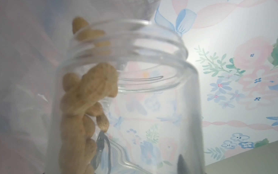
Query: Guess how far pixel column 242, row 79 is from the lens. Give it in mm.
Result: ~457 mm
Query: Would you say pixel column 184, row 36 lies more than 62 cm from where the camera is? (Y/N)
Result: N
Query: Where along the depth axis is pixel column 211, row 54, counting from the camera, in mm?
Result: ~430 mm
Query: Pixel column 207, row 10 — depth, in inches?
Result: ~14.5 in
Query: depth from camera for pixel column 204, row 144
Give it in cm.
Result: ~67.7 cm
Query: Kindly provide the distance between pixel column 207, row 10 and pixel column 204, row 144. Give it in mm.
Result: ~579 mm
